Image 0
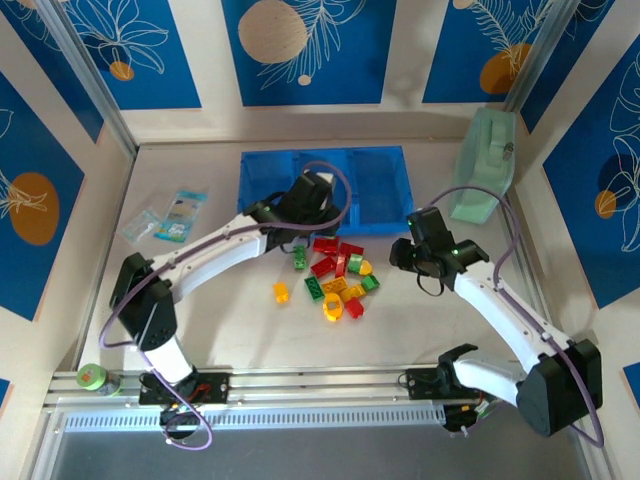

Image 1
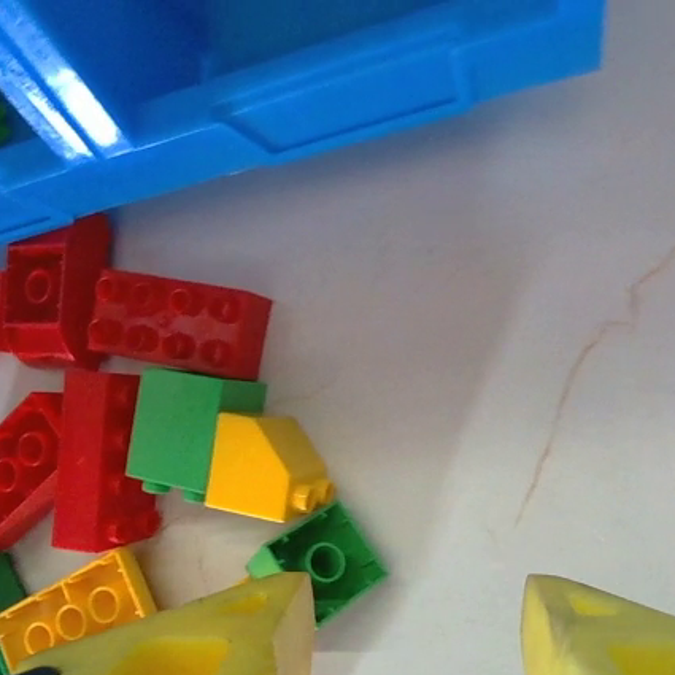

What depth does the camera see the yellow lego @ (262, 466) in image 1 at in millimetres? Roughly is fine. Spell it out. two hundred millimetres
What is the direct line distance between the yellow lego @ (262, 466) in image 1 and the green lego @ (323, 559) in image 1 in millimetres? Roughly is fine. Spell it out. forty millimetres
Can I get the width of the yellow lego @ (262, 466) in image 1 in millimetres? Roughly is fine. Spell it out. forty millimetres
